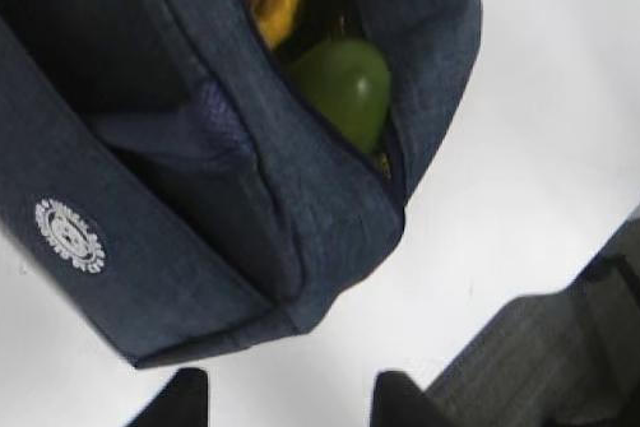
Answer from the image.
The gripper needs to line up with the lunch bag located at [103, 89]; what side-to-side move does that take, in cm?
5.4 centimeters left.

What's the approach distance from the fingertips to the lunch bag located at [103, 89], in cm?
Approx. 8.5 centimeters.

